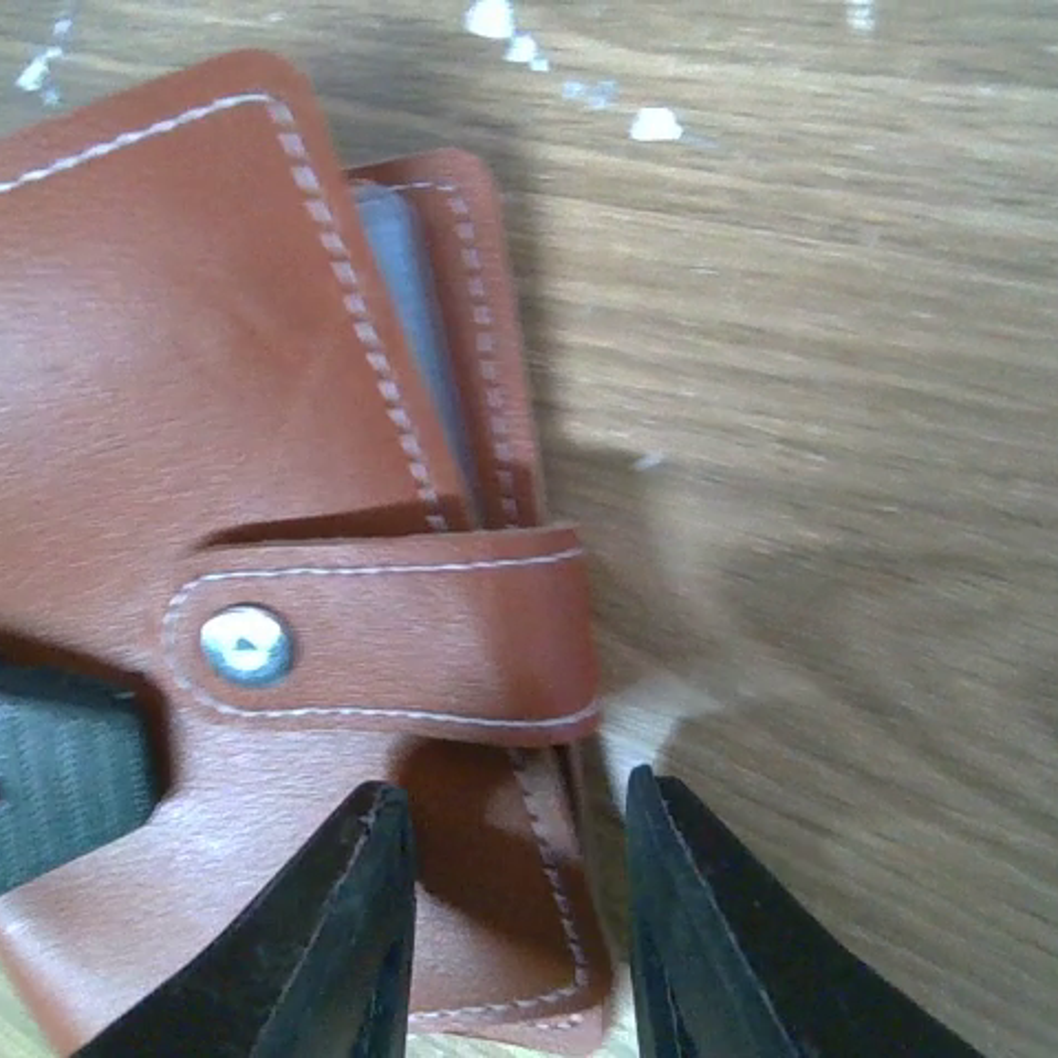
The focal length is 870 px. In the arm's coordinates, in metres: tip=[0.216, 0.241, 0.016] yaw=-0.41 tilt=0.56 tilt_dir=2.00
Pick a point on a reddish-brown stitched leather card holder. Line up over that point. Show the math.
Reddish-brown stitched leather card holder: pixel (124, 402)
Where the gripper would land: (521, 828)
Error right in the picture ≈ -0.031 m
Error up in the picture ≈ 0.047 m
Picture right, in the arm's axes = (cos(yaw), sin(yaw)) = (cos(-0.41), sin(-0.41)) = (0.917, -0.399)
Picture up, in the arm's axes = (-sin(yaw), cos(yaw)) = (0.399, 0.917)
Move = error right · picture right + error up · picture up = -0.031 · (0.917, -0.399) + 0.047 · (0.399, 0.917) = (-0.010, 0.055) m
Goal = tip + move = (0.216, 0.241) + (-0.010, 0.055) = (0.206, 0.296) m
Distance to move = √((-0.010)² + 0.055²) = 0.056 m
Lined up before moving (within 0.02 m)? 0.056 ≥ 0.02, so no
